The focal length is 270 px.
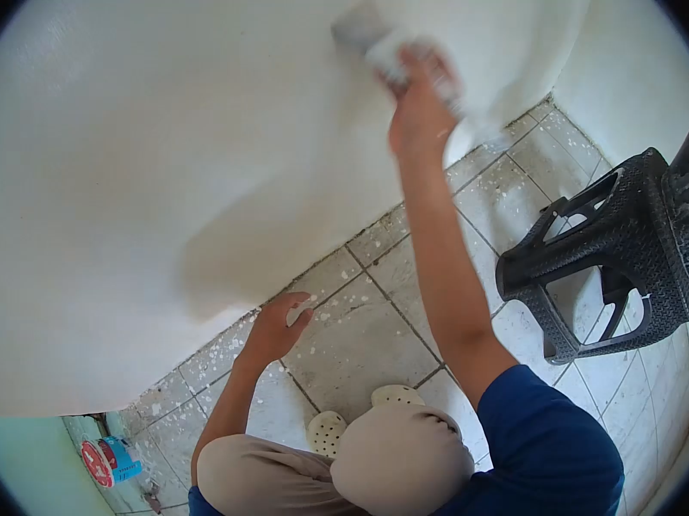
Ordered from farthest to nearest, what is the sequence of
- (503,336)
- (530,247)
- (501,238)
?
(501,238), (503,336), (530,247)

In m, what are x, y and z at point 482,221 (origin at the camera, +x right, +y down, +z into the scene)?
(0.382, -0.101, 0.658)

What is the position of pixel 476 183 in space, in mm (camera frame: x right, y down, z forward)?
(389, -217, 689)

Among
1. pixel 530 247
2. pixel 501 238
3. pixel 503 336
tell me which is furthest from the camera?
pixel 501 238

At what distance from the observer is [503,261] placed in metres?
0.597

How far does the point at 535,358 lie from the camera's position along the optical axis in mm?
525

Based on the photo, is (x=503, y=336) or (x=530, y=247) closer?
(x=530, y=247)

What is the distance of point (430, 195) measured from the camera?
9.08 inches

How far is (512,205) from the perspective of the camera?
2.156 feet

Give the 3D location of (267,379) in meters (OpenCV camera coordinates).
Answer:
(-0.192, 0.306, 0.592)

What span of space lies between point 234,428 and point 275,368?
29.6cm

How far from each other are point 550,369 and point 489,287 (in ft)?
1.043

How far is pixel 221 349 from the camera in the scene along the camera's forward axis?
0.625 metres

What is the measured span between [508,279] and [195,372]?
0.863 metres

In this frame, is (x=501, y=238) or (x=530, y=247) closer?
(x=530, y=247)

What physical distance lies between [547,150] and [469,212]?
478mm

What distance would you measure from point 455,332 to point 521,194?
0.633 m

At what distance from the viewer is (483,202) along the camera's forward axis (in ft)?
2.213

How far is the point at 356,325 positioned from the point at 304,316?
0.765 ft

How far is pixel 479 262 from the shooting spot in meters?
0.624

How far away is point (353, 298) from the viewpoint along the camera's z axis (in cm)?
63.5

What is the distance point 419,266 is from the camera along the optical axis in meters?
0.279
